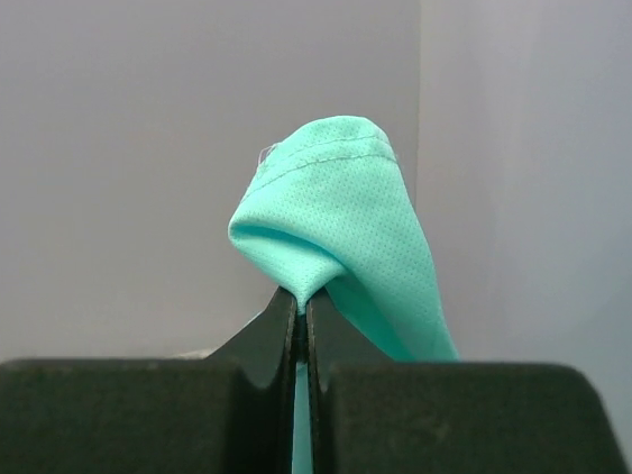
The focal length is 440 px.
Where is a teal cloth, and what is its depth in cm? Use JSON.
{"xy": [324, 216], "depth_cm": 12.5}
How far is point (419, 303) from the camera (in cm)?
12.8
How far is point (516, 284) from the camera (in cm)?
46.8
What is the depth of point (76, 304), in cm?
78.9
